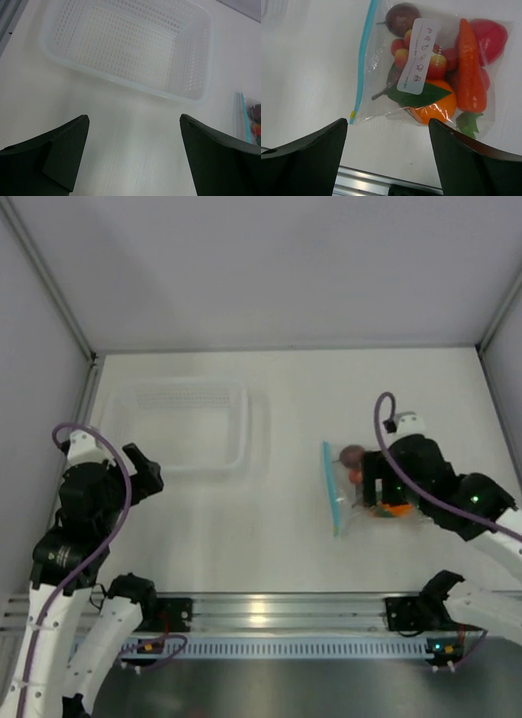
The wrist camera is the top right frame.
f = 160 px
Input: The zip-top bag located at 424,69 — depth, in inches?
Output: Its depth is about 8.9 in.
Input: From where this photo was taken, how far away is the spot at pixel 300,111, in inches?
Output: The camera is 13.7 in from the spot at pixel 300,111.
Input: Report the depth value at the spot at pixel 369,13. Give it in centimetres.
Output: The spot at pixel 369,13 sits about 32.1 cm away.
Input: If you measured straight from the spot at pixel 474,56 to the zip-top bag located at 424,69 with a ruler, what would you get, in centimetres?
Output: My estimate is 7.6 cm.
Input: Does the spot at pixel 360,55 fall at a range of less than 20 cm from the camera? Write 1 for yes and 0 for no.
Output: 0
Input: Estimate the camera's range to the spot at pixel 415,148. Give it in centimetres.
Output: About 33.6 cm from the camera.
